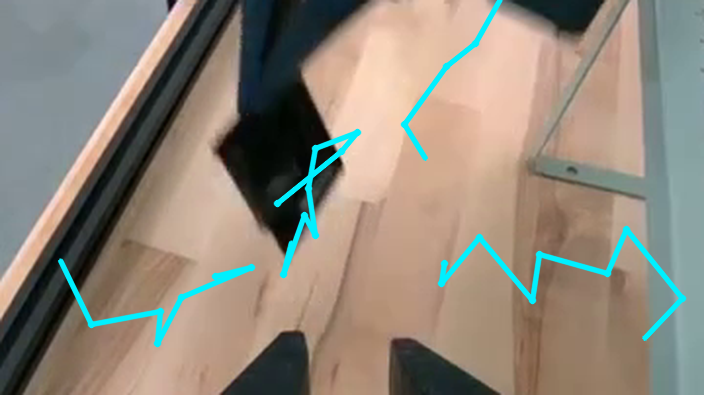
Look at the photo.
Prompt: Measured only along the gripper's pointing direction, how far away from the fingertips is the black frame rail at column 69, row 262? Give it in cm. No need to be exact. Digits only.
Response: 20

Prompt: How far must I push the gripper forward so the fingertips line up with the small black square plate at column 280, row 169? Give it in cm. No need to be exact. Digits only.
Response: 16

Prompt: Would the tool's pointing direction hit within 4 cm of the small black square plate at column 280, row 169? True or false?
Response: true

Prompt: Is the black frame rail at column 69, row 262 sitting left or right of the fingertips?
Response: left

